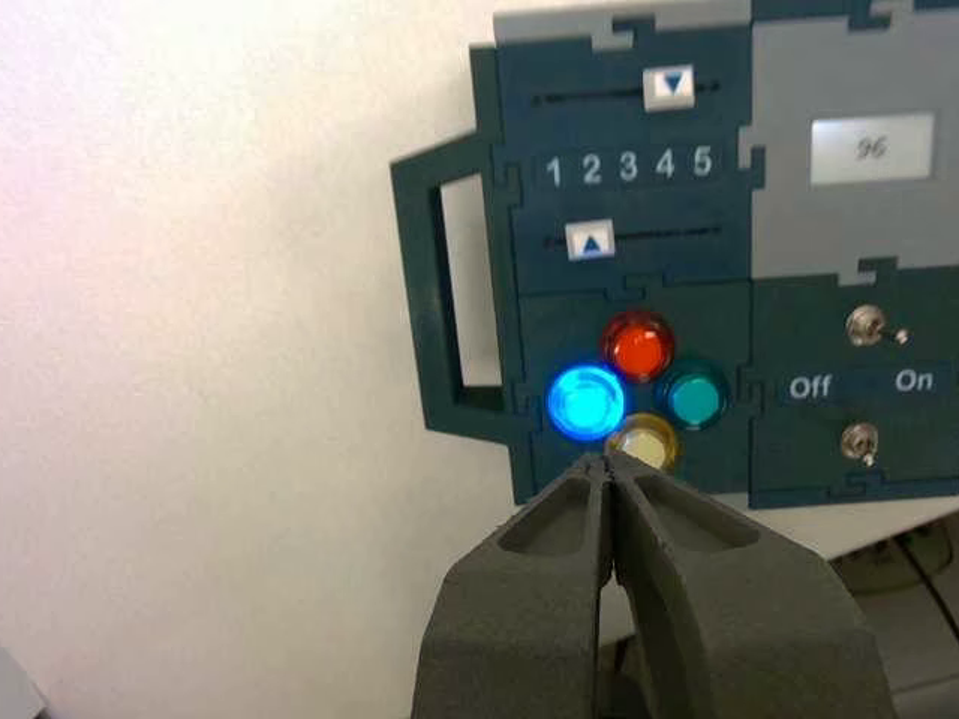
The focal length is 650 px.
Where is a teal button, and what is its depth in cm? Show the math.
Position in the image: (696, 403)
Opposite edges: (684, 378), (706, 423)
Apparent span = sqrt((706 - 684)^2 + (423 - 378)^2) = 50 px
Actual span: about 2.2 cm
Distance = focal length * actual span / apparent span = 650 * 2.2 / 50 = 28.6 cm
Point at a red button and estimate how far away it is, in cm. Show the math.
Position in the image: (639, 343)
Opposite edges: (614, 319), (665, 369)
Apparent span = sqrt((665 - 614)^2 + (369 - 319)^2) = 71 px
Actual span: about 3.1 cm
Distance = focal length * actual span / apparent span = 650 * 3.1 / 71 = 28.4 cm
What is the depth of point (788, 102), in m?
0.256
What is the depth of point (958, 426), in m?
0.293
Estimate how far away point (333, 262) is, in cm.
36.3
